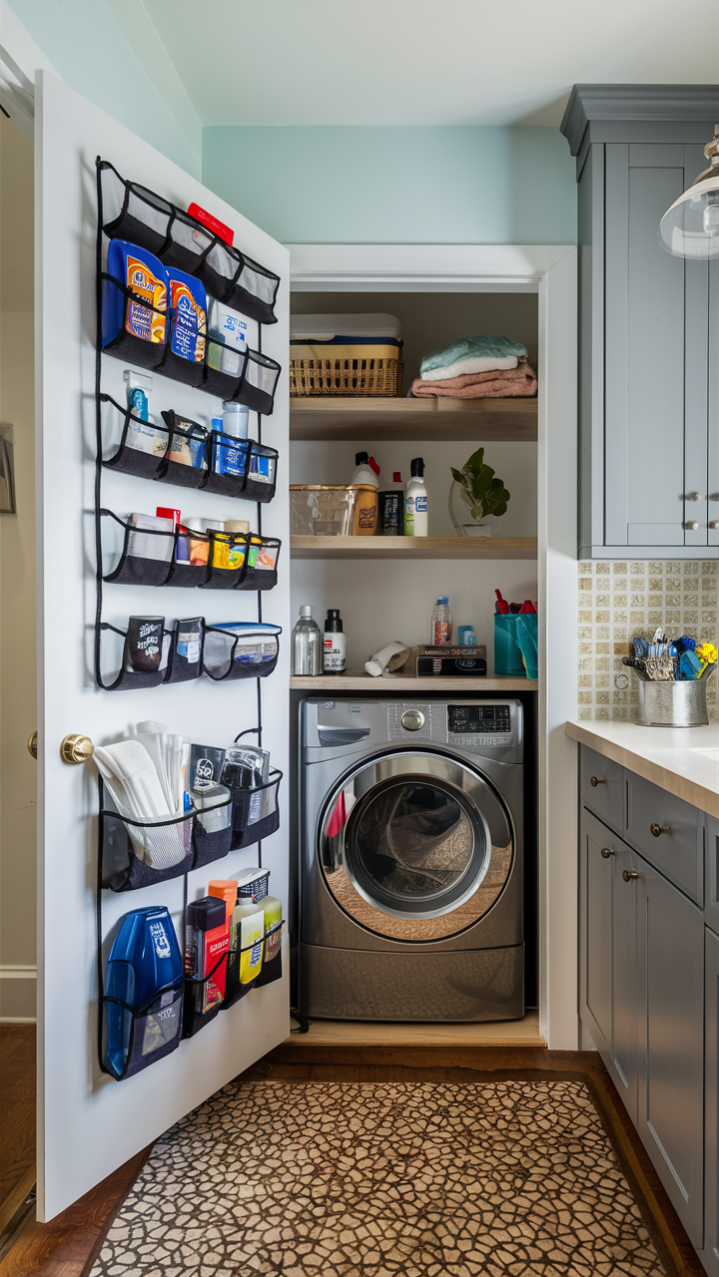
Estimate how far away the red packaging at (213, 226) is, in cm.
165.5
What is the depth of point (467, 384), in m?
2.14
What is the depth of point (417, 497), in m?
2.28
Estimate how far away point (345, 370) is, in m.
2.22
